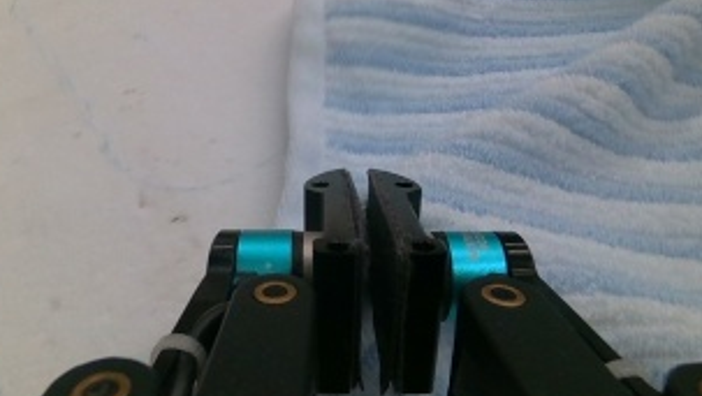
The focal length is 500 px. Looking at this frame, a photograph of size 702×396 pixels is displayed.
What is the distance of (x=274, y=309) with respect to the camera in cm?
6.7

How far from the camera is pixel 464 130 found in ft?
0.538

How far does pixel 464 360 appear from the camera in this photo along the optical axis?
0.241 ft

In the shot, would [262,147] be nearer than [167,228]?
No

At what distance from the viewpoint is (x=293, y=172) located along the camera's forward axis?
15.8 cm

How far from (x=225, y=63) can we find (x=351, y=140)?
0.066 meters

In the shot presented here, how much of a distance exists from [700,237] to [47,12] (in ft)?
0.855

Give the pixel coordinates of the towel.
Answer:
[568, 86]

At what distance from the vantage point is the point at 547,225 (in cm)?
14.2

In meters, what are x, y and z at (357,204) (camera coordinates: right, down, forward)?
(0.001, 0.001, 0.095)

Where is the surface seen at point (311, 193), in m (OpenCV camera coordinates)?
(-0.008, -0.001, 0.099)

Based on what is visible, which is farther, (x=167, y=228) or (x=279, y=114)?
(x=279, y=114)

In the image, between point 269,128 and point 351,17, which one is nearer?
point 269,128

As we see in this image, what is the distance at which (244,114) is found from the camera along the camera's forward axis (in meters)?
0.180

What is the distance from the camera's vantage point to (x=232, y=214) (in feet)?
0.506

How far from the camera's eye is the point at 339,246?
8.1cm

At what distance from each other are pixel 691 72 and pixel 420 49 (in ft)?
0.299

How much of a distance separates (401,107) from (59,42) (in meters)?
0.149
